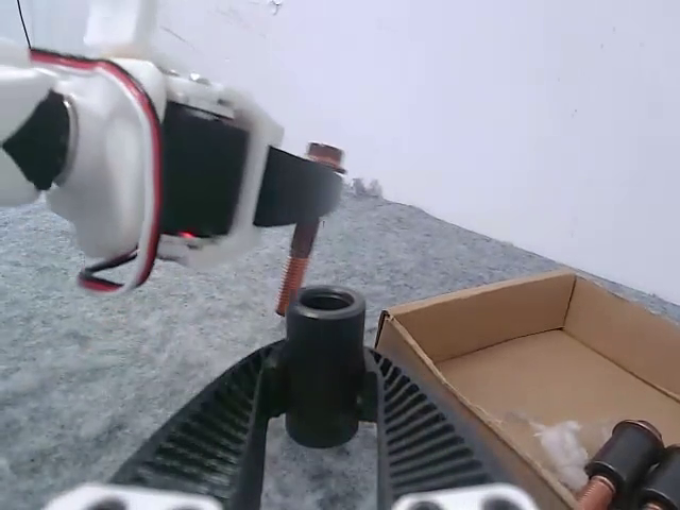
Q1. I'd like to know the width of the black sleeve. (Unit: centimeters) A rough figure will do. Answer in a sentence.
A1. The breadth of the black sleeve is about 2 cm.

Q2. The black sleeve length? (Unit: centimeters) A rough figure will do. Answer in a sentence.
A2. Lengthwise, the black sleeve comes in at around 4 cm.

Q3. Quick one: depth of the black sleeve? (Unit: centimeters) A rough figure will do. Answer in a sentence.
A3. From the viewpoint of this photo, the black sleeve is 11 cm away.

